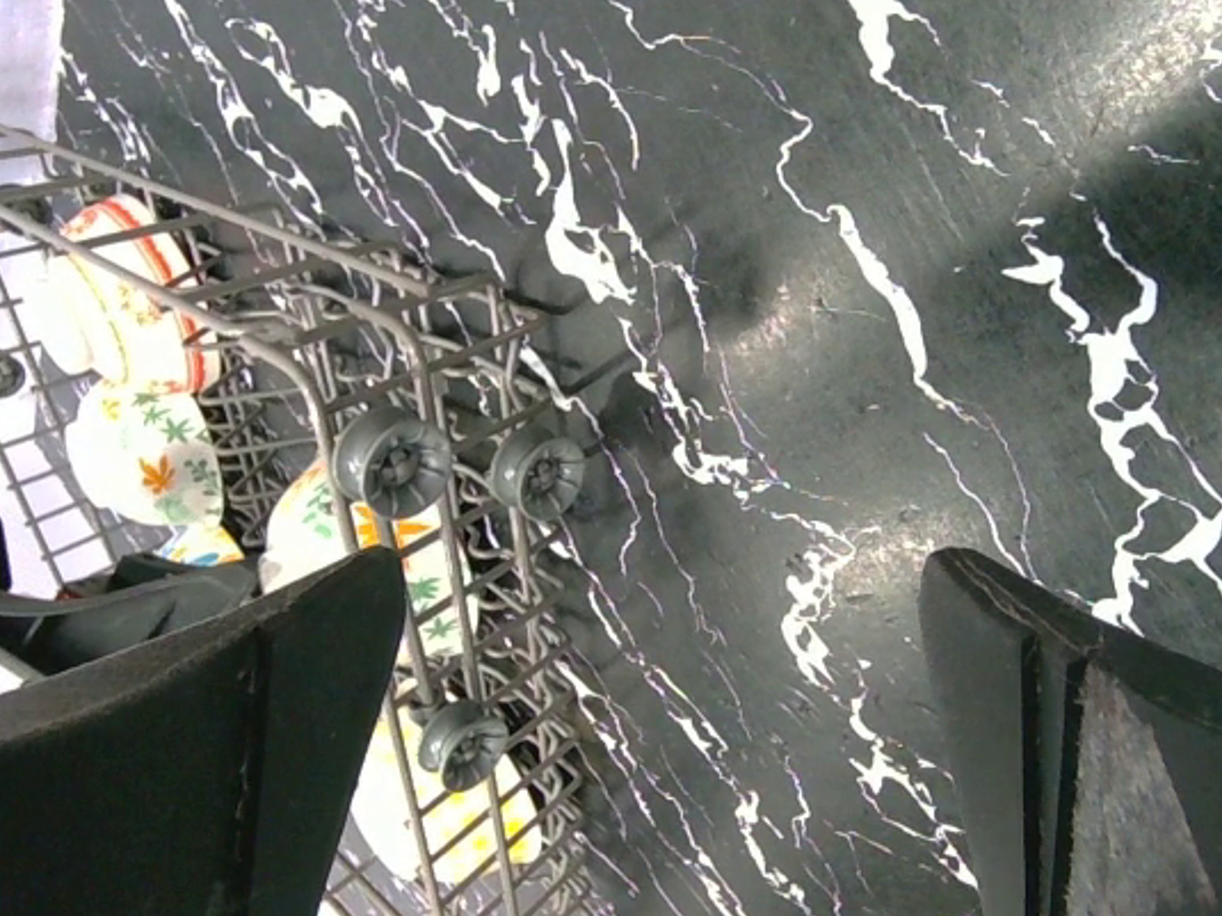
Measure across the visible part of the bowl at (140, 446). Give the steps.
Actual size: about 8.4 cm
Edge pixels: (67, 453), (215, 453)
Apparent size = 215 - 67 = 148 px
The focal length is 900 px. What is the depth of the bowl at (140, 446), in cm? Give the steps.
Depth = focal length * actual size / apparent size = 900 * 8.4 / 148 = 51.1 cm
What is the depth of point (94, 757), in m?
0.071
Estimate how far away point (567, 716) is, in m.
0.432
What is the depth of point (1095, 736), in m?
0.089
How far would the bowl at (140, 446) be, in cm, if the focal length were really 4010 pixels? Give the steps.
Depth = focal length * actual size / apparent size = 4010 * 8.4 / 148 = 227.6 cm
